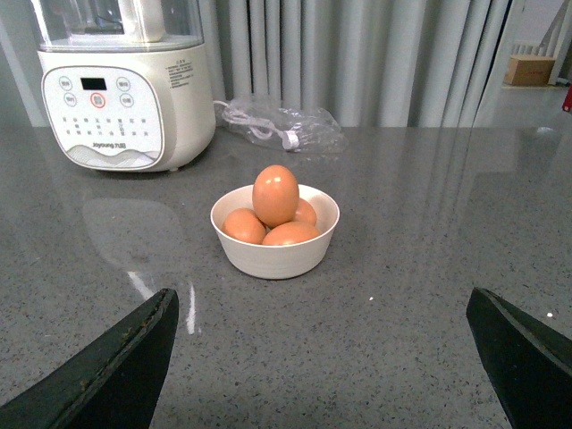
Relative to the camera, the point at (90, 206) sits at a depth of 17.2 inches.
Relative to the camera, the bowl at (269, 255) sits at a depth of 11.4 inches.
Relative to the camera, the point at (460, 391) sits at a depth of 8.9 inches.
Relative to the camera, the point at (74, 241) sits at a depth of 14.6 inches.
